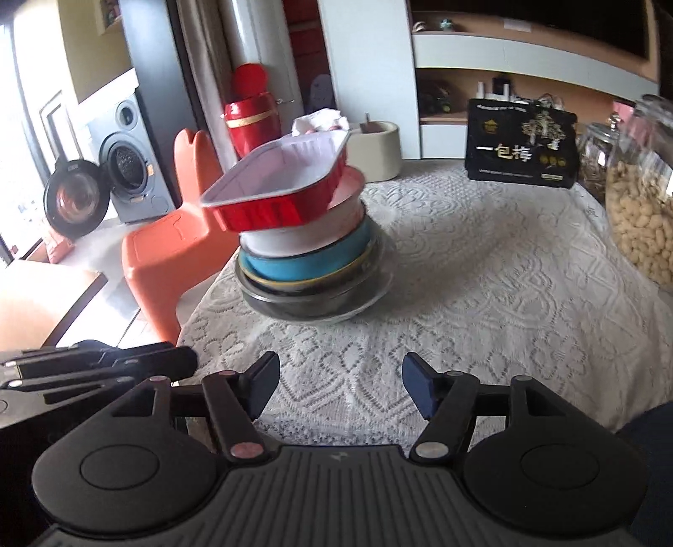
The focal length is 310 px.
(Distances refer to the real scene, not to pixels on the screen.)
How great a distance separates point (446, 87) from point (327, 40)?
0.78 meters

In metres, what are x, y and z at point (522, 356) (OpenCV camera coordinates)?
(0.181, 0.072, 0.268)

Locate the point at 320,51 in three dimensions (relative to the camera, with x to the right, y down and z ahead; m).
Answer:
(-0.116, -1.428, 1.544)

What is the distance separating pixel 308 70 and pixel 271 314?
1.91 metres

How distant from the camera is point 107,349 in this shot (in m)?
0.13

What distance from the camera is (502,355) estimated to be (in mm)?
275

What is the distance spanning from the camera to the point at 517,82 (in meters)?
1.48

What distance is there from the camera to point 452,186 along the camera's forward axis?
55.1 cm

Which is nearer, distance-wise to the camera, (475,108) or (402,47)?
(475,108)

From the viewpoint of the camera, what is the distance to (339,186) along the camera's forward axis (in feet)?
0.92

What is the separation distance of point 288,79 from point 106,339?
1.57 metres

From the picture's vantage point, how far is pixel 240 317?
370mm

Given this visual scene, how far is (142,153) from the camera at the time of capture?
1442 millimetres

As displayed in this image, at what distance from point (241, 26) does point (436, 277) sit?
5.459ft

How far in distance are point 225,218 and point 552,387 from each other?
0.33 meters

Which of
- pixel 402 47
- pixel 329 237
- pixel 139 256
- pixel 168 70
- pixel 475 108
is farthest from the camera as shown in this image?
pixel 402 47

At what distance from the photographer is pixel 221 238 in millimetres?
778

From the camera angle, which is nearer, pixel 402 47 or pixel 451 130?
pixel 402 47

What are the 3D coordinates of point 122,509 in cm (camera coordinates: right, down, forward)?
(-3.6, 3.8, 3.2)

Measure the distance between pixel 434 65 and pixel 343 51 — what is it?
0.49m

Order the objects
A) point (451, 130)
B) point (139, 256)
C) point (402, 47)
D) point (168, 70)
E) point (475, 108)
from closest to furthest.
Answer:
point (475, 108), point (139, 256), point (168, 70), point (402, 47), point (451, 130)

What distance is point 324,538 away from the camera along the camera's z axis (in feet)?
0.11

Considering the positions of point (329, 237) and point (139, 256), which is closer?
point (329, 237)
